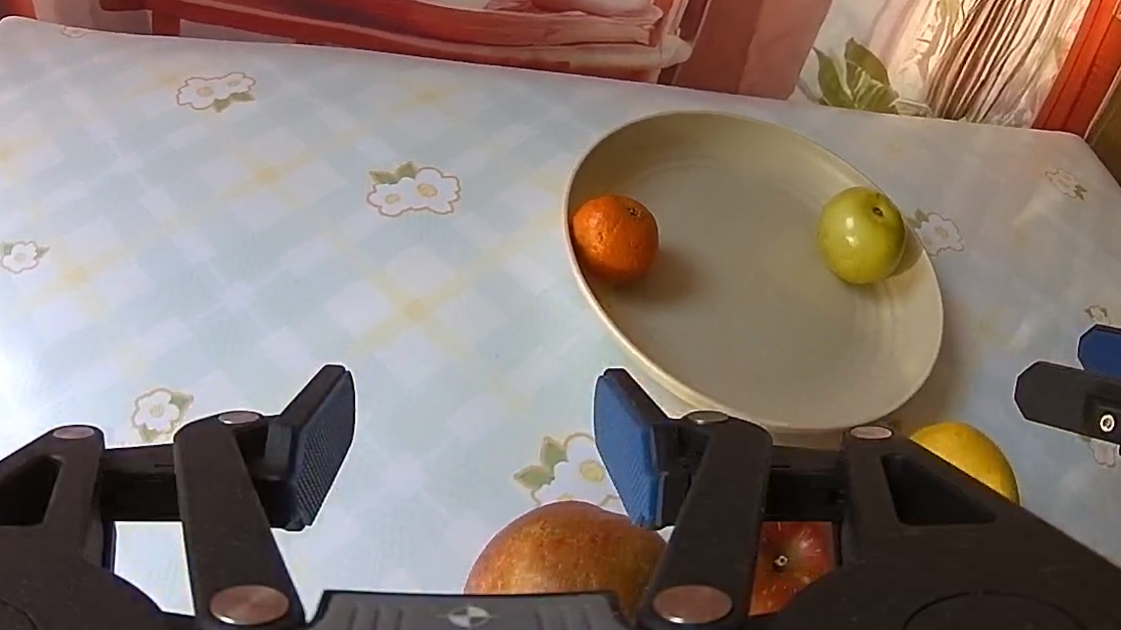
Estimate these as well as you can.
<question>The green apple never gets reached by a sideways scan starting at the image centre if the scan goes which way, left or right?</question>
<answer>left</answer>
<question>To centre the beige plate near column 739, row 316 by trimming the frame, which side should I trim, left or right?</question>
<answer>left</answer>
<question>If the green apple were pushed to the right in the image, would it end up nearer the photo's centre?</question>
<answer>no</answer>
